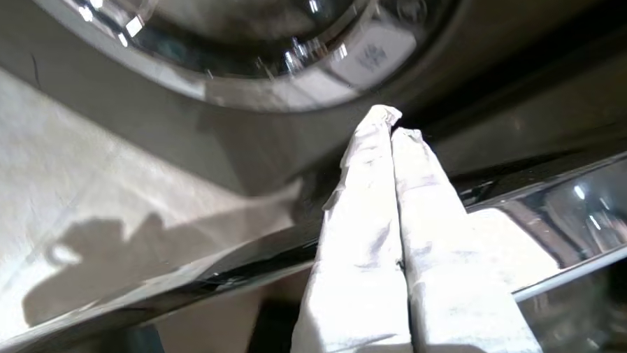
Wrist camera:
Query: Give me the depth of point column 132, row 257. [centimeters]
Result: 89.3 cm
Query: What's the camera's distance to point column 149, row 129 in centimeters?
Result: 92.0 cm
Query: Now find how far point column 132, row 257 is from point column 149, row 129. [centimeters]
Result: 24.7 cm
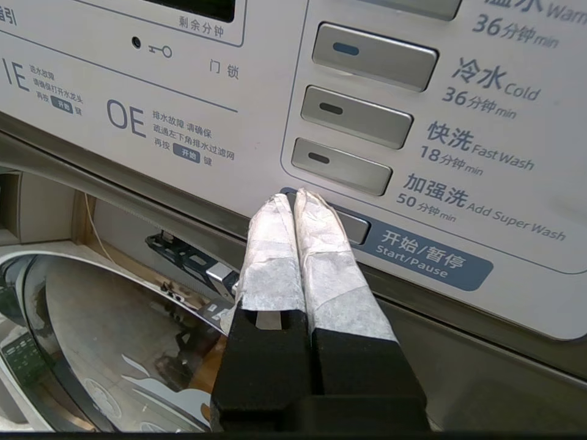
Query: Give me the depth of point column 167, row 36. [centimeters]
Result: 11.3 cm
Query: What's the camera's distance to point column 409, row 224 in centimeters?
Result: 12.1 cm
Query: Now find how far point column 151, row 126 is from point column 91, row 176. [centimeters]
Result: 5.7 cm
